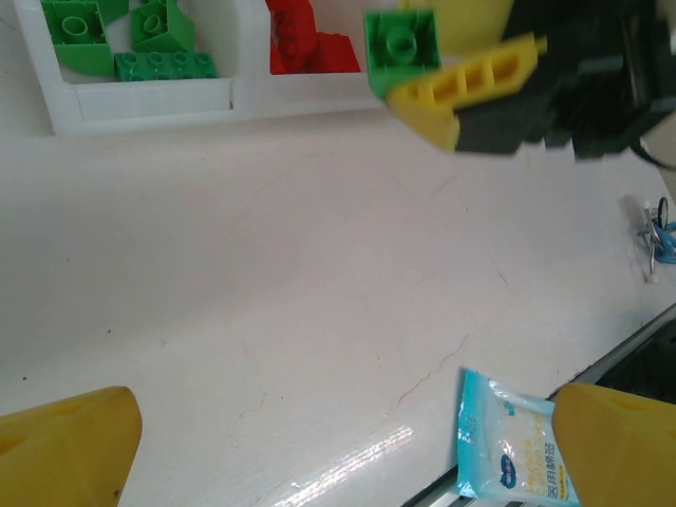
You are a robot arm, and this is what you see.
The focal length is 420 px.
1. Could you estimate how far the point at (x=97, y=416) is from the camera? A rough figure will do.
0.08 meters.
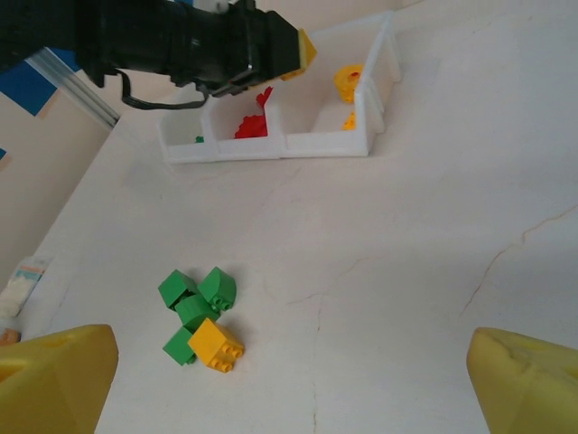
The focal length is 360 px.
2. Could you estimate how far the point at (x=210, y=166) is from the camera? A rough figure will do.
0.57 meters.
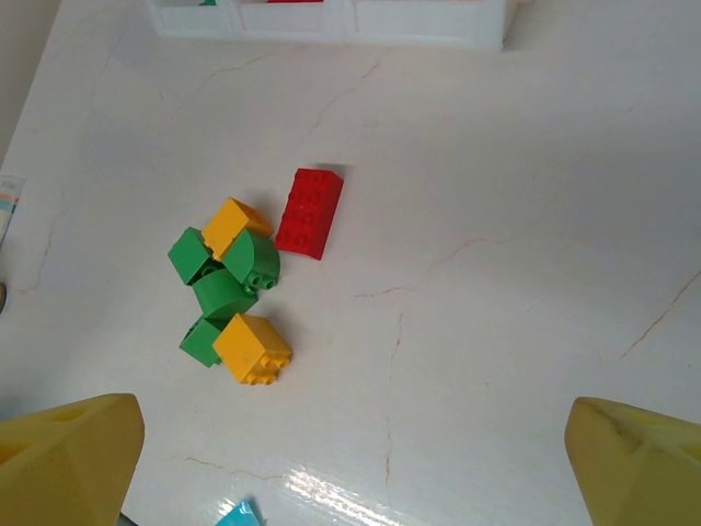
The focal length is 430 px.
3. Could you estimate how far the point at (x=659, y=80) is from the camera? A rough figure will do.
0.24 meters.
